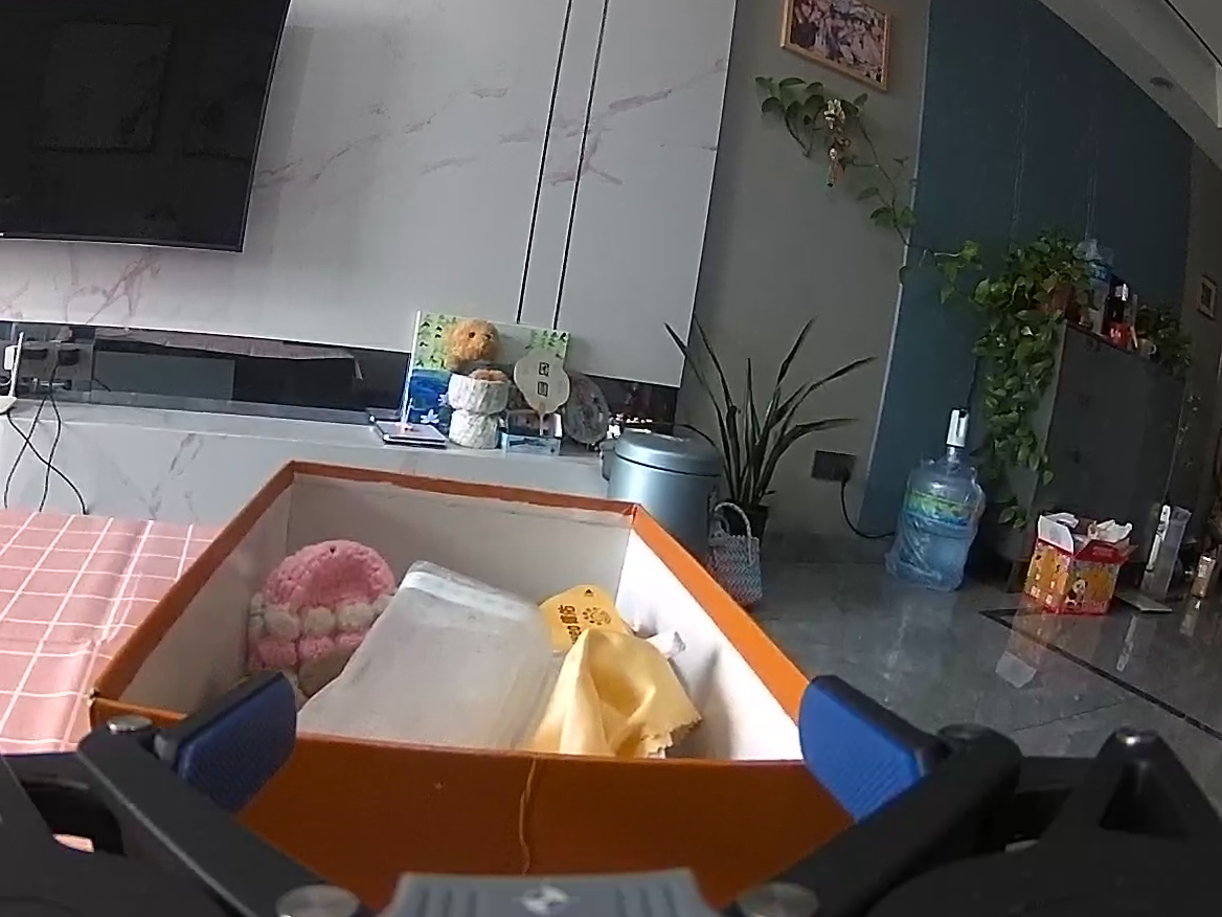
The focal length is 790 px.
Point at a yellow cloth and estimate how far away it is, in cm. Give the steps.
Location: (617, 697)
Edge pixels: (556, 680), (678, 732)
Span in pixels = sqrt((678 - 556)^2 + (732 - 680)^2) = 133 px
Real span: about 5.0 cm
Depth = focal length * real span / span in pixels = 790 * 5.0 / 133 = 29.7 cm
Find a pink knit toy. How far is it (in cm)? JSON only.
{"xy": [321, 599], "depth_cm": 37.1}
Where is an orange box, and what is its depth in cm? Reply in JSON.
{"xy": [1065, 584], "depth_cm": 217.6}
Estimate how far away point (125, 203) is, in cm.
146.4
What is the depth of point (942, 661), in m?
1.73
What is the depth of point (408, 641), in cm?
29.3
